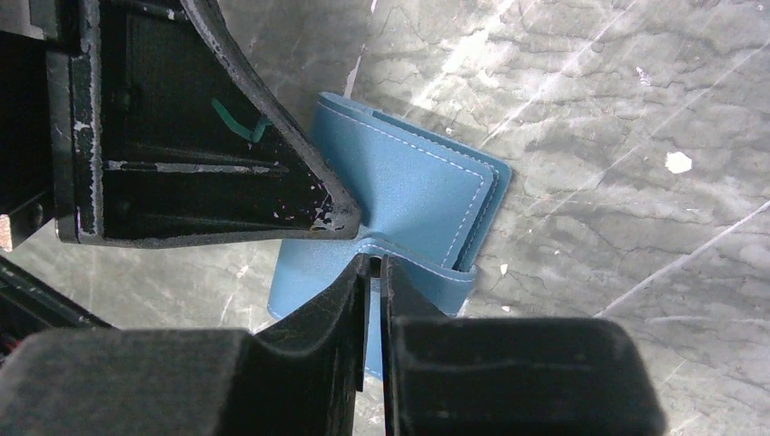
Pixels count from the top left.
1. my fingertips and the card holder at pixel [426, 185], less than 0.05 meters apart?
Yes
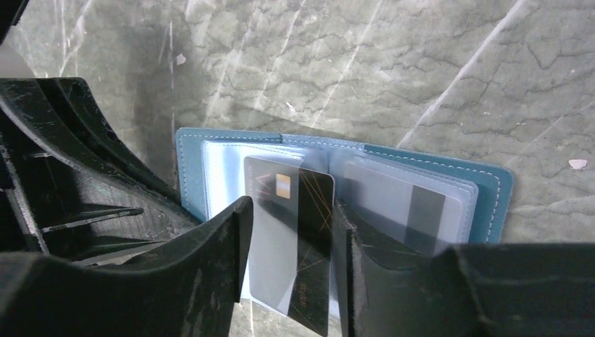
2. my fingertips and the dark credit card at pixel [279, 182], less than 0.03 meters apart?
Yes
